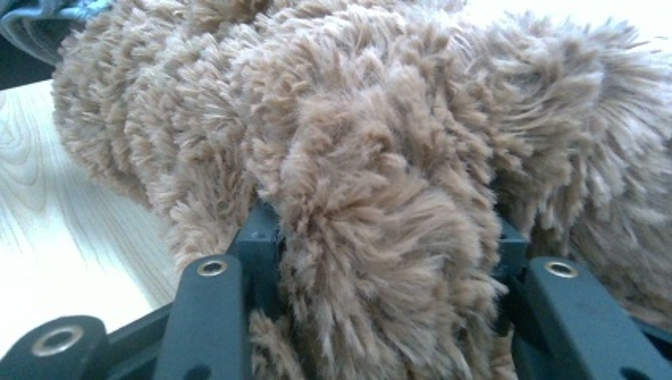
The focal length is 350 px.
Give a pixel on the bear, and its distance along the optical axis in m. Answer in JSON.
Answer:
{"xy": [381, 214], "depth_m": 0.069}

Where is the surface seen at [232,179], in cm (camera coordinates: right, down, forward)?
(-2.7, -0.3, 9.1)

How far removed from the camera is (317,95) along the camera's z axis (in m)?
0.08

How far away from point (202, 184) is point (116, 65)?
9.1 centimetres

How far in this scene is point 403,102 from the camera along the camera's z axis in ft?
0.24

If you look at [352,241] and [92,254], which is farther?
[92,254]

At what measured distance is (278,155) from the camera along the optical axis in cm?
7.9

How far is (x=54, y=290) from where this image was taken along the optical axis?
6.53 inches

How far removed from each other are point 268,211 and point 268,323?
2.5cm

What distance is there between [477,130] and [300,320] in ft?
0.18

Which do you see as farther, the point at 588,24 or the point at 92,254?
the point at 92,254

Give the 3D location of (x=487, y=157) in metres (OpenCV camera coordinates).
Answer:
(0.033, -0.007, 0.074)

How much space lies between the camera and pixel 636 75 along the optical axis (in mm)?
76

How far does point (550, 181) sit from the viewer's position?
7.6cm

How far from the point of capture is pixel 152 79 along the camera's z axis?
0.390 feet

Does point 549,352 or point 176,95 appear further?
point 176,95

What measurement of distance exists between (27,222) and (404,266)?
245mm

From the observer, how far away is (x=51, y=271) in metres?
0.18
